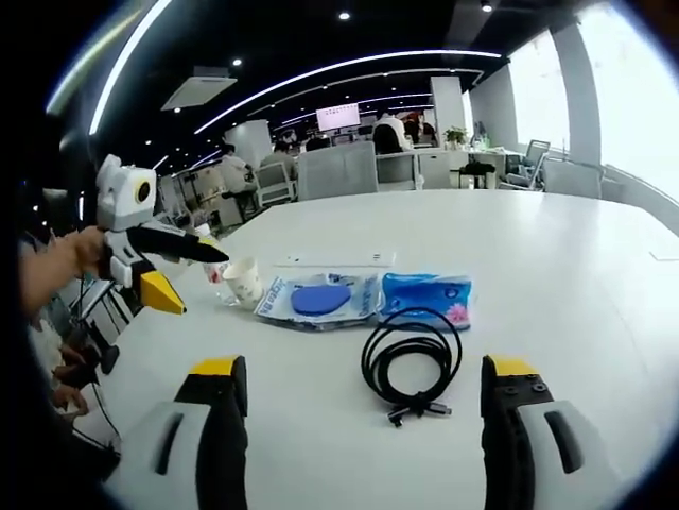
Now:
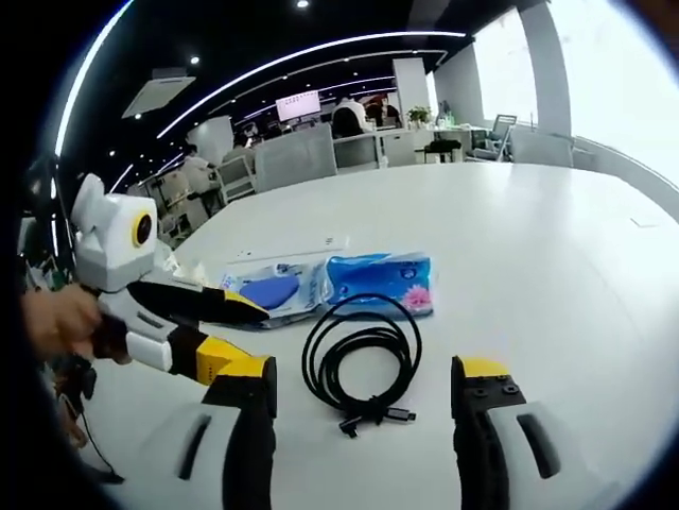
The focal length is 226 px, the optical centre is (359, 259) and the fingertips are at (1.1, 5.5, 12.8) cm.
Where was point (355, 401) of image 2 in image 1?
[403, 395]
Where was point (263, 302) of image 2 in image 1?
[317, 307]
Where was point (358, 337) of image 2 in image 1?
[406, 343]
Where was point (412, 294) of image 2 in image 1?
[453, 311]
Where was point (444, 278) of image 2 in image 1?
[482, 300]
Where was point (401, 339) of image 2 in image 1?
[444, 348]
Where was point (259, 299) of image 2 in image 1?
[312, 303]
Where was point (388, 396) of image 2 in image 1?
[431, 393]
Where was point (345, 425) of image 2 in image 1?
[393, 416]
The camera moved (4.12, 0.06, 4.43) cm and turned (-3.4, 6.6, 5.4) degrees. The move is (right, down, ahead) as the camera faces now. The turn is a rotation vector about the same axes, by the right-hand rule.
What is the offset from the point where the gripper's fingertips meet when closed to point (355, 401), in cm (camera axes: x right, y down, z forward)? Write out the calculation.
Match in image 1: (403, 395)
Lens distortion: too large to triangulate
Depth by eye ≈ 17.6 cm
Right of the camera ≈ -0.4 cm
Down from the camera ≈ 12.9 cm
Offset = (right, down, depth) - fingertips = (-0.4, 12.9, 17.6) - (1.1, 5.5, 12.8) = (-1.5, 7.4, 4.8) cm
Would closing now pinch that exact spot? no
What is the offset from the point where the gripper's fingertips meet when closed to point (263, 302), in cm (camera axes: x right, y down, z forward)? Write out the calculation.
Match in image 1: (317, 307)
Lens distortion: too large to triangulate
Depth by eye ≈ 31.8 cm
Right of the camera ≈ -14.7 cm
Down from the camera ≈ 6.5 cm
Offset = (right, down, depth) - fingertips = (-14.7, 6.5, 31.8) - (1.1, 5.5, 12.8) = (-15.8, 1.0, 19.0) cm
Would closing now pinch that exact spot? no
